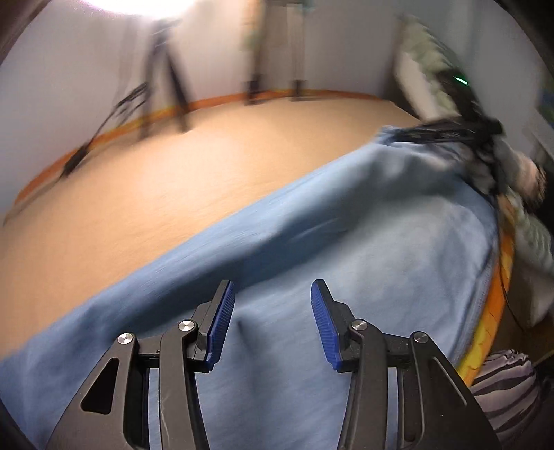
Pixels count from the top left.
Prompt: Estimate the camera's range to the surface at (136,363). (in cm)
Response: 5.3

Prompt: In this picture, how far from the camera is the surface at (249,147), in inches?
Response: 10.3

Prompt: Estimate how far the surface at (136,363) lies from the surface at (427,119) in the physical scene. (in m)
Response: 0.797

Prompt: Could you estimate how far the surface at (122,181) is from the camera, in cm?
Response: 21.0

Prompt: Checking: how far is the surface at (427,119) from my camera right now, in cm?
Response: 48.5

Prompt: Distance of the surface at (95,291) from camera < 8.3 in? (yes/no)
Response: Yes.

